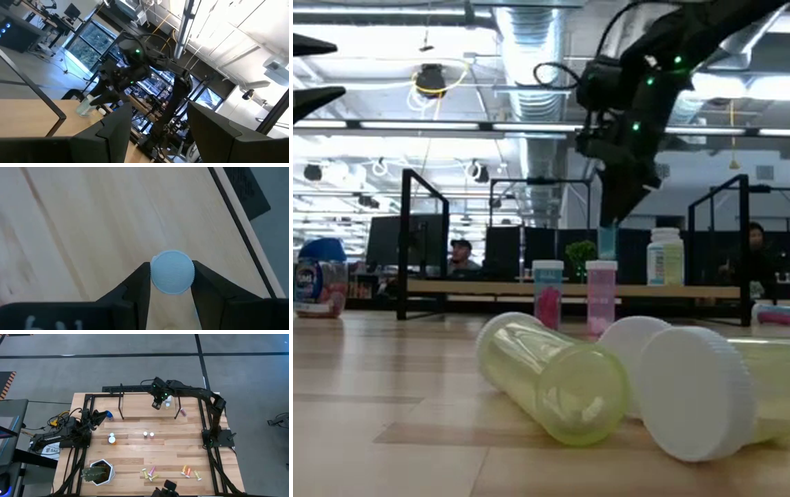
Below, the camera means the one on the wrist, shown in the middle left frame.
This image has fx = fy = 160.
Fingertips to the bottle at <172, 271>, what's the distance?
1.6 cm
